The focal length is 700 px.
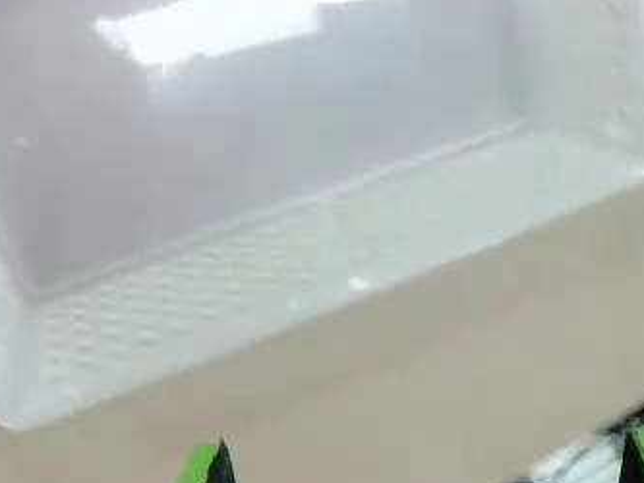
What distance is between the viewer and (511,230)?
0.852 feet

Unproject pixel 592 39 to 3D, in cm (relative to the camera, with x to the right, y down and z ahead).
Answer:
(12.0, -9.2, 28.9)

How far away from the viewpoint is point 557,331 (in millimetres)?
384

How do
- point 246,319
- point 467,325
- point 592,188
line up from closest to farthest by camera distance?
point 246,319 < point 592,188 < point 467,325

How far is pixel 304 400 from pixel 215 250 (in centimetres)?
9.5

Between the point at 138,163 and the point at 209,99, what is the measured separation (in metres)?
0.039

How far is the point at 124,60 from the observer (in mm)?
265

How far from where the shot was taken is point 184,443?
0.325 meters

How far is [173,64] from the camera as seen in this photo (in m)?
0.272

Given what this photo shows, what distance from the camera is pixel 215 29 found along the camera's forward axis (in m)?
0.273

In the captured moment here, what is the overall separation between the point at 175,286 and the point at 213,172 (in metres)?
0.051

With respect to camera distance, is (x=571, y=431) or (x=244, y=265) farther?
(x=571, y=431)

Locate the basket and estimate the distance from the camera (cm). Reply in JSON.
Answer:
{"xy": [277, 290], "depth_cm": 25.4}

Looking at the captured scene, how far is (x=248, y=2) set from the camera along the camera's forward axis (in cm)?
27.4

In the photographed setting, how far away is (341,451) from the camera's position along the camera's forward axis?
1.174ft

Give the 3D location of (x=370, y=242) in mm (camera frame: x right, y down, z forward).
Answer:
(19, 0, 274)

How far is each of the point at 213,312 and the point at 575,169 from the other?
0.166 metres

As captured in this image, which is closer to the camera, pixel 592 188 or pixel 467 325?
pixel 592 188
